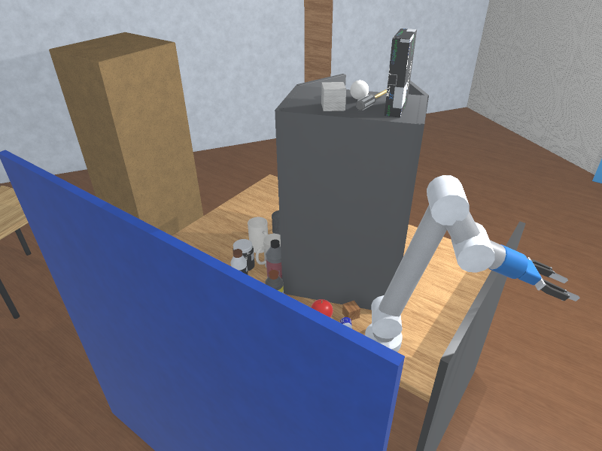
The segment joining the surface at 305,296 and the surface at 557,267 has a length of 1.79 m.
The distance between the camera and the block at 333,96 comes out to 1.08 m.
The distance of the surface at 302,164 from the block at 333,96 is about 0.19 m.
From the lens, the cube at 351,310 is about 1.35 m away.
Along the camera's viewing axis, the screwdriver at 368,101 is 1.10 m out.
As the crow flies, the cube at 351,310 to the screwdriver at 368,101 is 0.62 m.
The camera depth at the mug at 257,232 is 1.59 m.
